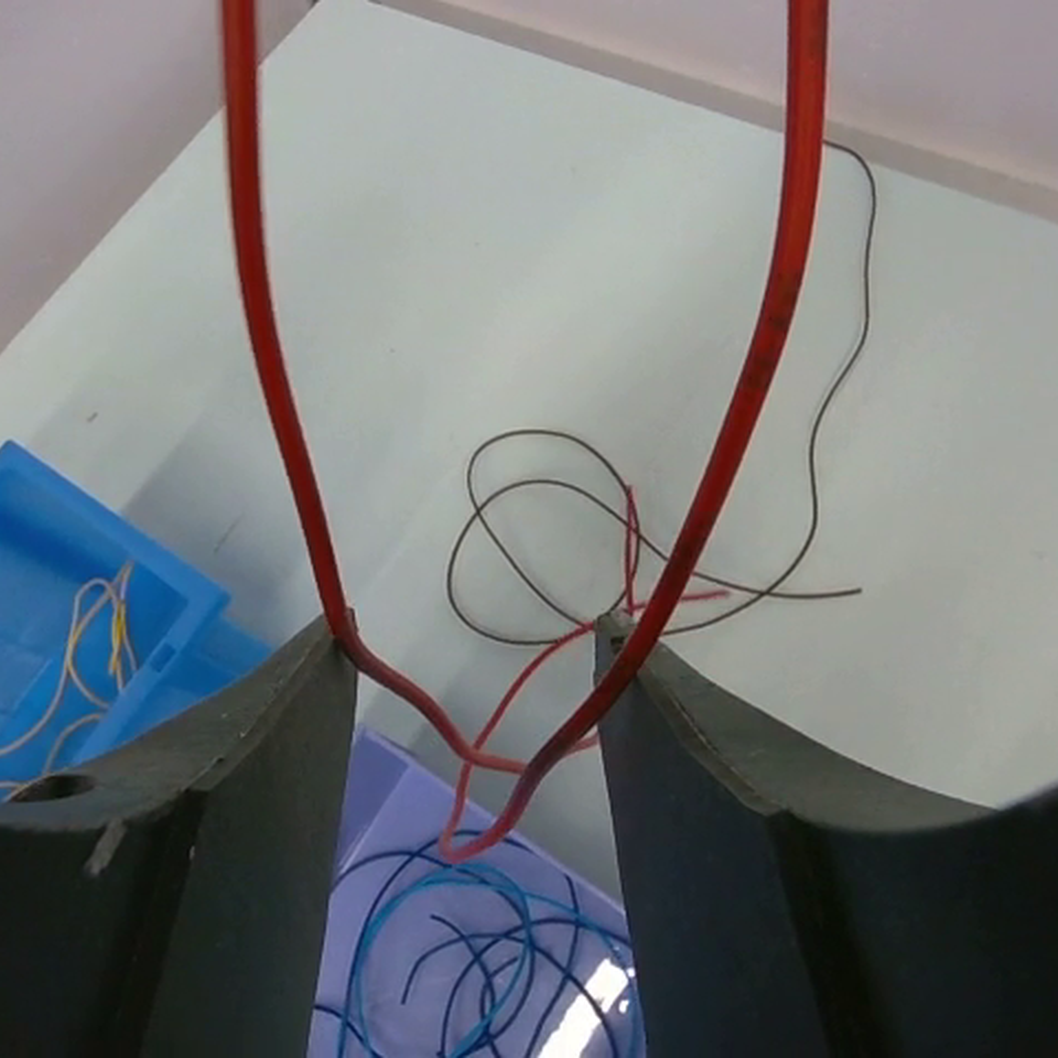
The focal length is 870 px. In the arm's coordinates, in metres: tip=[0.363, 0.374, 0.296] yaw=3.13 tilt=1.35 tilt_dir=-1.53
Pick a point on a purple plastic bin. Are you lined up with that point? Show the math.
Purple plastic bin: pixel (397, 803)
Where the gripper would land if lowered straight down: (619, 830)
Gap right in the picture ~ -0.104 m
Gap up in the picture ~ 0.016 m
Picture right, in the arm's axes = (cos(yaw), sin(yaw)) = (cos(3.13), sin(3.13)) = (-1.000, 0.012)
Picture up, in the arm's axes = (-sin(yaw), cos(yaw)) = (-0.012, -1.000)
Move = gap right * picture right + gap up * picture up = -0.104 * (-1.000, 0.012) + 0.016 * (-0.012, -1.000) = (0.104, -0.017) m
New position = tip + move = (0.363, 0.374) + (0.104, -0.017) = (0.467, 0.357) m
Distance to move = sqrt(0.104**2 + (-0.017)**2) = 0.105 m
Lined up (within 0.02 m)? 0.105 >= 0.02, so no
